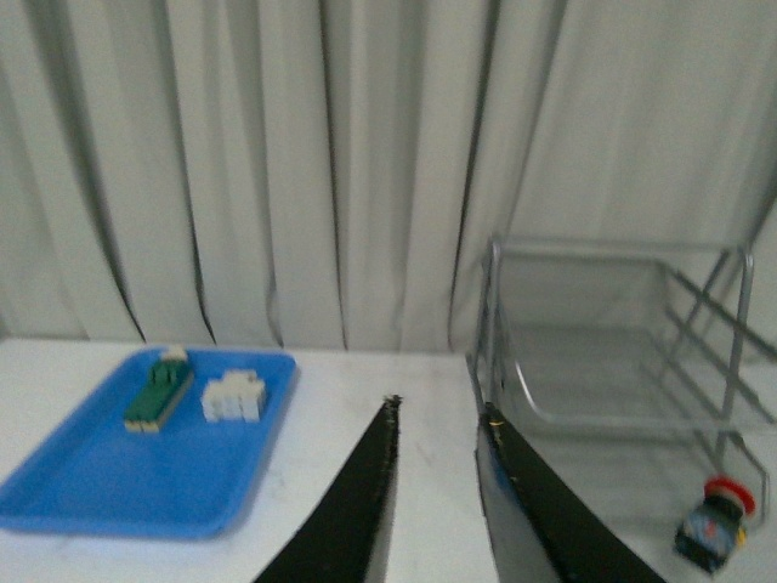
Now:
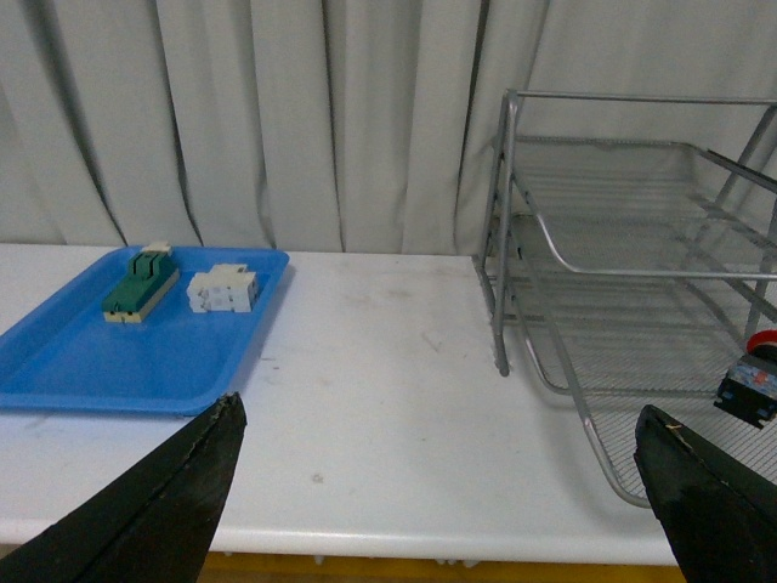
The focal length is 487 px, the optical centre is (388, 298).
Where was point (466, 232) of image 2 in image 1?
[460, 335]
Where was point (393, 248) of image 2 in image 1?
[393, 347]
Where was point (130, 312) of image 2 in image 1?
[148, 421]
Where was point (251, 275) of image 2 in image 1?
[261, 384]
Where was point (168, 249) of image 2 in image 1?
[184, 356]
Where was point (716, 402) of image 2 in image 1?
[675, 546]
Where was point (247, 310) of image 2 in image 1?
[256, 420]
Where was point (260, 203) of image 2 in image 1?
[269, 308]
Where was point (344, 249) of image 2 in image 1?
[346, 348]
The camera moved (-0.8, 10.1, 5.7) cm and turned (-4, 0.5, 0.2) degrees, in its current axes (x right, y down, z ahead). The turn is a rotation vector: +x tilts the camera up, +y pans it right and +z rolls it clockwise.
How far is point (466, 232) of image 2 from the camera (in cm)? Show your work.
Same point in image 1: (460, 335)
Lens distortion: small
With the camera's turn undone = (460, 335) rotated by (4, -0.5, -0.2) degrees = (456, 301)
Shift in y = 301 - 232 = 69 px
Pixels from centre = 301 - 298 = 3 px
Depth = (focal length · move down - pixels from centre · move ahead) / shift = (487 · 10.1 - 3 · 5.7) / 69 = (4918.7 - 17.1) / 69 = 4901.6 / 69 = 71.0 cm
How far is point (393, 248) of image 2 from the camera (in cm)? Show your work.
Same point in image 1: (393, 347)
Lens distortion: small
With the camera's turn undone = (393, 347) rotated by (4, -0.5, -0.2) degrees = (389, 313)
Shift in y = 313 - 248 = 65 px
Pixels from centre = 313 - 298 = 15 px
Depth = (focal length · move down - pixels from centre · move ahead) / shift = (487 · 10.1 - 15 · 5.7) / 65 = (4918.7 - 85.5) / 65 = 4833.2 / 65 = 74.4 cm
